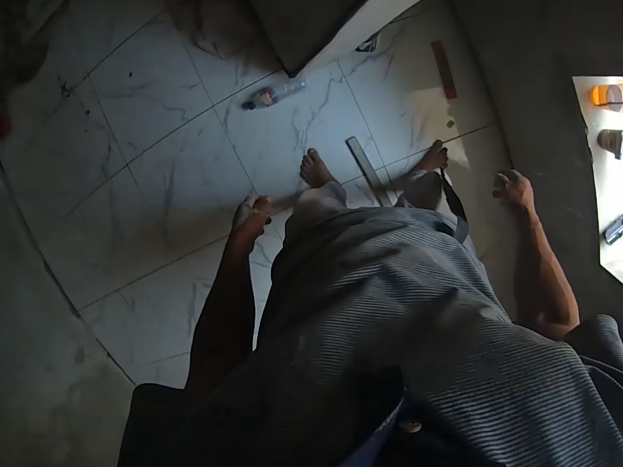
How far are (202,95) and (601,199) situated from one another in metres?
1.451

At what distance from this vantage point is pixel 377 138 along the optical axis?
48.63 inches

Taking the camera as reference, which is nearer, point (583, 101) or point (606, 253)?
point (583, 101)

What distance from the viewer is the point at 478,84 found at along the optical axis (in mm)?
1054

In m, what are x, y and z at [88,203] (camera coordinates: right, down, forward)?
(-1.238, -0.167, 1.546)

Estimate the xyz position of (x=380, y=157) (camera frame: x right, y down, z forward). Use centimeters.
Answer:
(26.2, -29.3, 125.0)

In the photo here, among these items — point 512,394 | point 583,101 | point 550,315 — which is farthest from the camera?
point 583,101

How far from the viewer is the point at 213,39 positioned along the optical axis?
1.122m

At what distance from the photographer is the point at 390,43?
42.66 inches

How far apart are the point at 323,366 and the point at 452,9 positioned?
4.045 ft

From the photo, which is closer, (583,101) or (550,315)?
(550,315)

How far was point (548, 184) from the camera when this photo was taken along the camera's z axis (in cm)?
89.8

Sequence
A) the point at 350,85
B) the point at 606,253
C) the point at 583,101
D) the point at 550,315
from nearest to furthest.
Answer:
the point at 550,315
the point at 583,101
the point at 606,253
the point at 350,85

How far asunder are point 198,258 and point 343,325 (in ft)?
4.490

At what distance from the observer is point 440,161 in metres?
1.260

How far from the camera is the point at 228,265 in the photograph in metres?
0.493

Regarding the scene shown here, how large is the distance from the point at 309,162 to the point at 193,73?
62.6 centimetres

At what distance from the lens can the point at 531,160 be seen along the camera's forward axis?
970 mm

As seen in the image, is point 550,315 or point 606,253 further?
point 606,253

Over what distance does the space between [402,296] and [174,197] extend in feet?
4.512

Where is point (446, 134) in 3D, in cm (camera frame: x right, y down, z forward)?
(52.4, -39.4, 119.8)

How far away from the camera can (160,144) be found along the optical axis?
1358 mm

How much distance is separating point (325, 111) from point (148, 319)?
144.6 cm
